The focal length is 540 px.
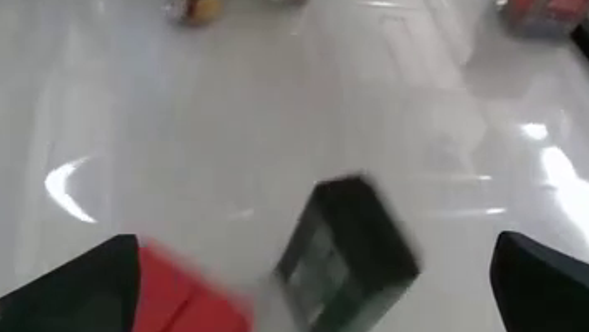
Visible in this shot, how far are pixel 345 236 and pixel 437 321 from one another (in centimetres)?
11.7

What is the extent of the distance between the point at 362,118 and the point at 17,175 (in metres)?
0.239

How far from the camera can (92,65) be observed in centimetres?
37.5

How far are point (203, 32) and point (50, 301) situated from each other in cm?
37.7

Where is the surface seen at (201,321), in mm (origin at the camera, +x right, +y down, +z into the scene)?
(-34, 57, 196)

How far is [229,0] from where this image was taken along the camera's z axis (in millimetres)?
463

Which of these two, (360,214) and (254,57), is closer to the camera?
(360,214)

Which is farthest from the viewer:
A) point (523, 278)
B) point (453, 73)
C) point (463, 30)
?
point (463, 30)

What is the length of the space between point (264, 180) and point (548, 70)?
32.8 centimetres

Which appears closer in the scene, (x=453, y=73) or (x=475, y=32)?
(x=453, y=73)

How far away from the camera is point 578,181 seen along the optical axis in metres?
0.430

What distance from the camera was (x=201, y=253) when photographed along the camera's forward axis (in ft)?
1.010

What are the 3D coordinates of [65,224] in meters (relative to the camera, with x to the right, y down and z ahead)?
(-0.127, 0.033, 0.296)

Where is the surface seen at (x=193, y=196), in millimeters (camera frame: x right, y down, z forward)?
(-62, 19, 329)

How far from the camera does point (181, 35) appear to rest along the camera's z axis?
0.418 meters

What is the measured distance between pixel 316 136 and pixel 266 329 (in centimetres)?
14.9

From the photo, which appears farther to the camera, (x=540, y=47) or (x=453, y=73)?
(x=540, y=47)

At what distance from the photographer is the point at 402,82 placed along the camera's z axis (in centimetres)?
45.1

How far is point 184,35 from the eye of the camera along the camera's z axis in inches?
16.49

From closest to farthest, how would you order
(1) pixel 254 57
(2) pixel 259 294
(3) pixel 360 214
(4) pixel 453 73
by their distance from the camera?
(3) pixel 360 214
(2) pixel 259 294
(1) pixel 254 57
(4) pixel 453 73

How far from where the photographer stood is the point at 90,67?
1.224 feet

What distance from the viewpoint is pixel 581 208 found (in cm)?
41.2

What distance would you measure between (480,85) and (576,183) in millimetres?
114
